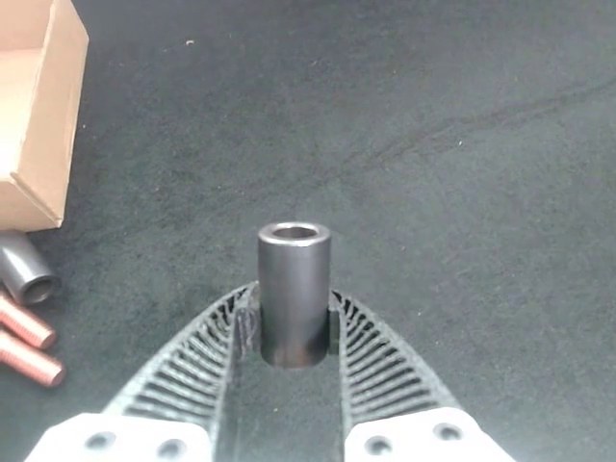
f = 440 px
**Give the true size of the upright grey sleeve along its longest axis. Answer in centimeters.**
My estimate is 3.9 centimeters.

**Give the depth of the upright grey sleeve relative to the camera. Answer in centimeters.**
About 11.0 centimeters from the camera.

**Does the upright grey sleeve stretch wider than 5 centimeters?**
No

